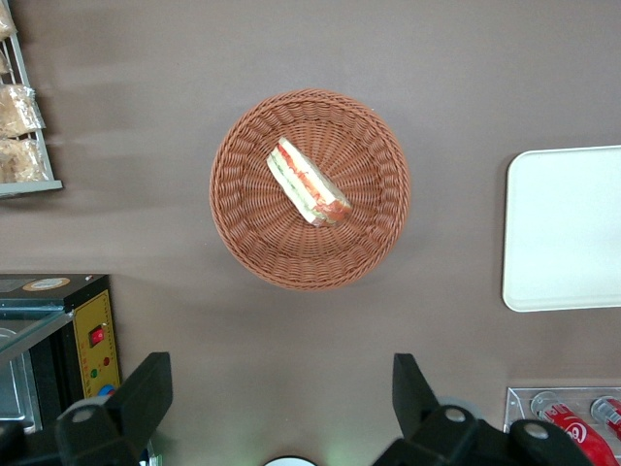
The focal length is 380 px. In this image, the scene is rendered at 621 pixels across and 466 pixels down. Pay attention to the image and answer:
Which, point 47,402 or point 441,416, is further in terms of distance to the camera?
point 47,402

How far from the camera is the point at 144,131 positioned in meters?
0.59

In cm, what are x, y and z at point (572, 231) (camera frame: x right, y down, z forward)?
(42.3, -1.1, 60.9)

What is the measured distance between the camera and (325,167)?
57.5 cm

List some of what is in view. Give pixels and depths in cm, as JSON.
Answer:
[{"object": "sandwich", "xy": [309, 183], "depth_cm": 49.7}]

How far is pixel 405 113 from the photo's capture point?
1.894ft

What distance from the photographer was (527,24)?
550 mm

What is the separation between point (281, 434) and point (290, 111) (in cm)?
56.9

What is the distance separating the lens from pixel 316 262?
60.9 cm

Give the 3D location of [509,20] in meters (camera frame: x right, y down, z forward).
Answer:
(0.289, -0.319, 0.549)

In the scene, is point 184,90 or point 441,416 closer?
point 441,416

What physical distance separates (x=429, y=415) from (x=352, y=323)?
1.810ft

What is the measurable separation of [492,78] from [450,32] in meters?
0.09

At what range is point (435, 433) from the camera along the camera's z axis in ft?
0.31

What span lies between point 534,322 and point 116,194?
0.73 m

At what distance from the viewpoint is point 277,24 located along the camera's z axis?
55.5cm

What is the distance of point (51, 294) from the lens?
0.54m

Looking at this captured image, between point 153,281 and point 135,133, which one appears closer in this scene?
point 135,133
